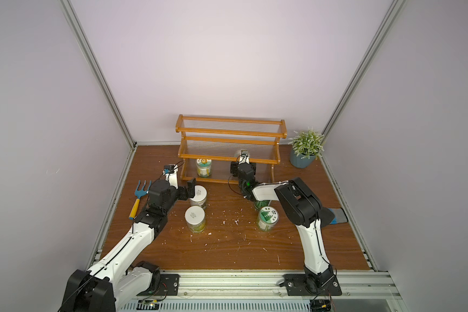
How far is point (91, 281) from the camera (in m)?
0.429
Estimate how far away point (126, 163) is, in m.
1.213
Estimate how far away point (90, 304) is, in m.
0.395
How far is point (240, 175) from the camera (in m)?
0.832
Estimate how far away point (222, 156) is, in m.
0.963
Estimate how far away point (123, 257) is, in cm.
47.5
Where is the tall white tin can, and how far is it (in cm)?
(194, 215), 82.6 cm
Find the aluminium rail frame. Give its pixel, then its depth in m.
(222, 290), 0.742 m
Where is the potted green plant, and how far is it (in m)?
(301, 155), 1.011 m
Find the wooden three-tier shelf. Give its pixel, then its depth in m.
(253, 138), 1.279 m
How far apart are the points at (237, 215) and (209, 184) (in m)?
0.219
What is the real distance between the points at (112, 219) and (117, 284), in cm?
55.0
